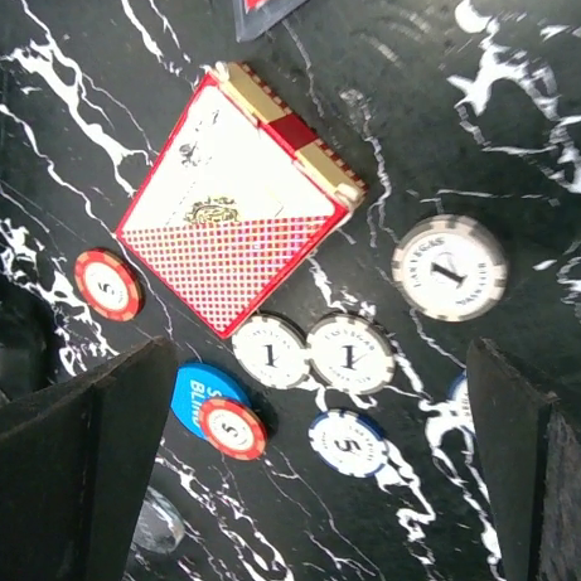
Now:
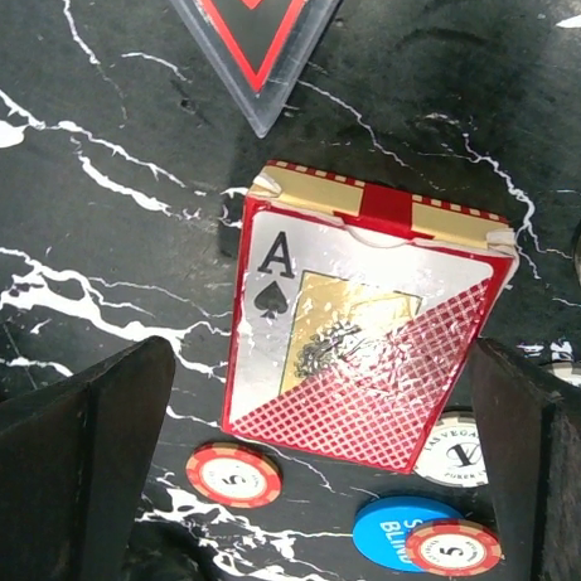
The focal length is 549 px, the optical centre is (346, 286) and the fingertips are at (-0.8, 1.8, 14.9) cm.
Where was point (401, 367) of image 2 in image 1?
[250, 251]
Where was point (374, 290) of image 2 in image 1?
[257, 184]
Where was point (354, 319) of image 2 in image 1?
[236, 198]
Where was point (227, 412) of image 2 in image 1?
[124, 222]
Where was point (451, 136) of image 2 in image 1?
[358, 114]
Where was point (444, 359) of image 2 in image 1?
[279, 260]
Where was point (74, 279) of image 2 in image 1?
[73, 69]
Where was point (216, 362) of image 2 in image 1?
[138, 186]
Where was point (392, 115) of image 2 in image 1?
[329, 77]
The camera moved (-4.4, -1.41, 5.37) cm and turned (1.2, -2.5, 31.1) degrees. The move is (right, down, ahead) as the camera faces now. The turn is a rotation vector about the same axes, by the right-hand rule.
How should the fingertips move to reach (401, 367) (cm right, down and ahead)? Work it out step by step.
In image 1: (250, 251)
Lens distortion: small
Corrected for the turn = (250, 251) rotated by (-1.2, 2.5, -31.1) degrees = (272, 310)
Shift in x = 272 - 401 = -129 px
Pixels from centre = 272 - 346 = -74 px
Depth = (focal length * move right - pixels from centre * move ahead) / shift = (549 * (-4.4) - (-74) * 5.37) / (-129) = (-2415.6 - (-397.38)) / (-129) = -2018.22 / (-129) = 15.6 cm
Right of the camera = (x - centre x) * depth / focal length = (401 - 346) * 15.6 / 549 = 1.6 cm
Down from the camera = (y - centre y) * depth / focal length = (367 - 286) * 15.6 / 549 = 2.3 cm
Offset = (right, down, depth) - fingertips = (1.6, 2.3, 15.6) - (-0.8, 1.8, 14.9) = (2.4, 0.5, 0.7) cm
Between the fingers? maybe
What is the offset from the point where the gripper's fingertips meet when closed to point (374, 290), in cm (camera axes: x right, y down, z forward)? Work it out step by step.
In image 1: (257, 184)
Lens distortion: small
Corrected for the turn = (257, 184) rotated by (-1.2, 2.5, -31.1) degrees = (244, 250)
Shift in x = 244 - 374 = -130 px
Pixels from centre = 244 - 346 = -102 px
Depth = (focal length * move right - pixels from centre * move ahead) / shift = (549 * (-4.4) - (-102) * 5.37) / (-130) = (-2415.6 - (-547.74)) / (-130) = -1867.86 / (-130) = 14.4 cm
Right of the camera = (x - centre x) * depth / focal length = (374 - 346) * 14.4 / 549 = 0.7 cm
Down from the camera = (y - centre y) * depth / focal length = (290 - 286) * 14.4 / 549 = 0.1 cm
Offset = (right, down, depth) - fingertips = (0.7, 0.1, 14.4) - (-0.8, 1.8, 14.9) = (1.5, -1.7, -0.5) cm
Between the fingers? maybe
